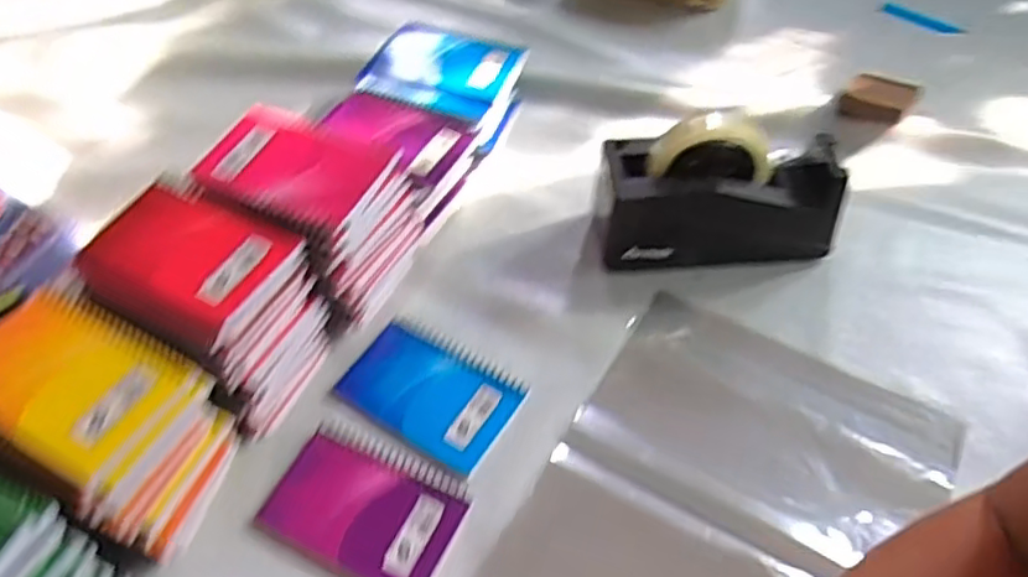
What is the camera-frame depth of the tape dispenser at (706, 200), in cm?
63.8
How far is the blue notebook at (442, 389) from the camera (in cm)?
58.2
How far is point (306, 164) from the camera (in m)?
0.56
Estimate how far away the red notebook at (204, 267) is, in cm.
52.5
